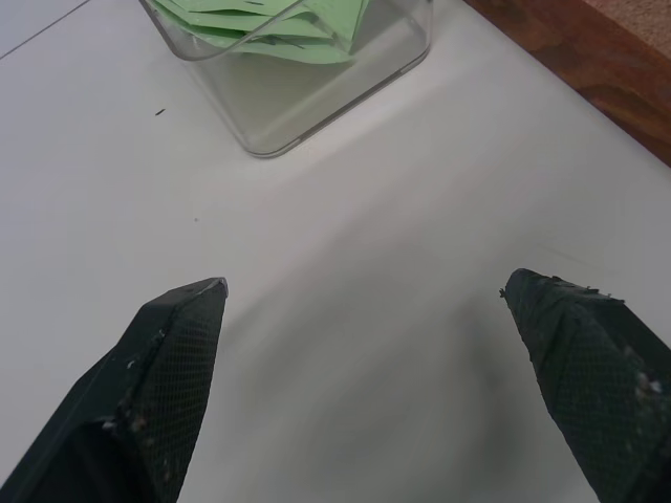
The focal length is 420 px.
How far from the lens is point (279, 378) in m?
0.132

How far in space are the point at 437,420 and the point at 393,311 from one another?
3.6 centimetres

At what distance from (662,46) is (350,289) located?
14.9cm

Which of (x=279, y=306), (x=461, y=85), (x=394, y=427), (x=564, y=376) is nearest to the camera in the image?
(x=564, y=376)

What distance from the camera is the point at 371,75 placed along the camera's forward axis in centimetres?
17.5

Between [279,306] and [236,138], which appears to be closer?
[279,306]

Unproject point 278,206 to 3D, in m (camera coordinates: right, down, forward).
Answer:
(-0.022, -0.019, 0.161)

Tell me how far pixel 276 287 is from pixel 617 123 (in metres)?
0.144

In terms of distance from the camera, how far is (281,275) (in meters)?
0.150

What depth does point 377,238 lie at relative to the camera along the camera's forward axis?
149 mm

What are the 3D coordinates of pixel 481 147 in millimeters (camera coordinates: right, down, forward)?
(56, -41, 154)

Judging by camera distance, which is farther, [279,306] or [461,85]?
[461,85]

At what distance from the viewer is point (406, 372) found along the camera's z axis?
0.127m

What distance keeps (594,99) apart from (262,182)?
0.135m

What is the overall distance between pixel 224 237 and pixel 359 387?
7.7cm

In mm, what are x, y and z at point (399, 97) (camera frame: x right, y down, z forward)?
(28, -67, 174)

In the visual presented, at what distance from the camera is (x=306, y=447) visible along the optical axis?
0.392ft

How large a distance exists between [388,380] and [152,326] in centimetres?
8.0

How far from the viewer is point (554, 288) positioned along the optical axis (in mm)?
84

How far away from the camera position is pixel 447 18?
184 millimetres

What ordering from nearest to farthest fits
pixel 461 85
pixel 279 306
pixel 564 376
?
1. pixel 564 376
2. pixel 279 306
3. pixel 461 85

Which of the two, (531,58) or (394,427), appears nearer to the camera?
(394,427)

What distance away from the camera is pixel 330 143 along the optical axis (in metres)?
0.171
